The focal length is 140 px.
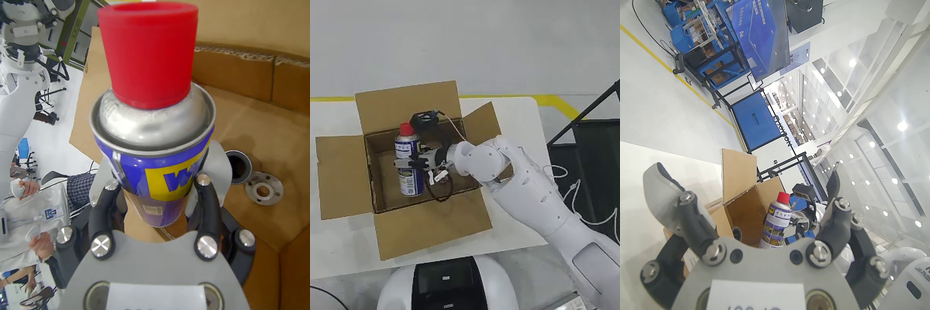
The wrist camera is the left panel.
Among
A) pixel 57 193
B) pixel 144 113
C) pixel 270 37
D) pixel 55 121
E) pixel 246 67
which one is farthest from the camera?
pixel 55 121

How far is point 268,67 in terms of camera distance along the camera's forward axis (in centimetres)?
12.0

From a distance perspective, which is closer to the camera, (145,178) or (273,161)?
(145,178)

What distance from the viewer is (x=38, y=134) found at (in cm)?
316.4

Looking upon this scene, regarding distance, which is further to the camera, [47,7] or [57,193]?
[57,193]

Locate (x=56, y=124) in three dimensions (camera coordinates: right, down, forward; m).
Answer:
(-1.867, -0.561, 2.600)

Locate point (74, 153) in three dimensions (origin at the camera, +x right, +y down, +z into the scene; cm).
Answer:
(-124.3, -1.9, 214.2)

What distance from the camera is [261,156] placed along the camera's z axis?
234mm

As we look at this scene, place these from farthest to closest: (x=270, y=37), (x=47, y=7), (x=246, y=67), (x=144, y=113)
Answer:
1. (x=47, y=7)
2. (x=246, y=67)
3. (x=270, y=37)
4. (x=144, y=113)

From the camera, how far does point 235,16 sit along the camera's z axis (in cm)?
10.2

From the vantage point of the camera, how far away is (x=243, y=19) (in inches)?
3.87

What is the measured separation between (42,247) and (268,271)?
0.948 metres

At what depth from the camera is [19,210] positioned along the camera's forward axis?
2.364 ft

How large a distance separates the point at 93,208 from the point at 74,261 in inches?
0.98

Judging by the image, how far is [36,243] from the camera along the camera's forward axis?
2.242 ft

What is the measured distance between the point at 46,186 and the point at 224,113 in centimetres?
106.9

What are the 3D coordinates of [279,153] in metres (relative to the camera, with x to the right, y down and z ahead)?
(0.206, -0.001, 0.215)

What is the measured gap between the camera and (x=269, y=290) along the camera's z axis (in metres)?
0.161

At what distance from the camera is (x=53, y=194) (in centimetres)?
81.5

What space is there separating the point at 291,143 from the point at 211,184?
22.1cm

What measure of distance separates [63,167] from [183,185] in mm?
2757

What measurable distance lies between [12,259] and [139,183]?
3.669ft

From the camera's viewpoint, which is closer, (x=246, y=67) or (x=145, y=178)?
(x=145, y=178)
